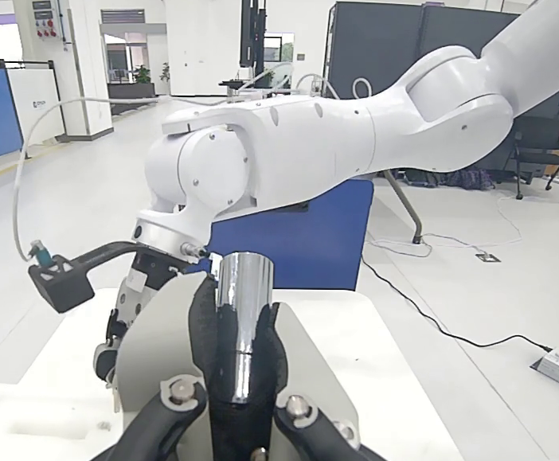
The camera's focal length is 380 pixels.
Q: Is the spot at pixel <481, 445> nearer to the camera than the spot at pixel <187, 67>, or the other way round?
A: the spot at pixel <481, 445>
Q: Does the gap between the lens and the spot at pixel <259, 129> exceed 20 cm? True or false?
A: true
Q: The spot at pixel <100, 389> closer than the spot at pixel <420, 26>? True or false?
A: true
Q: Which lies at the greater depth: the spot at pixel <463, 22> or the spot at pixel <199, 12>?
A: the spot at pixel <199, 12>
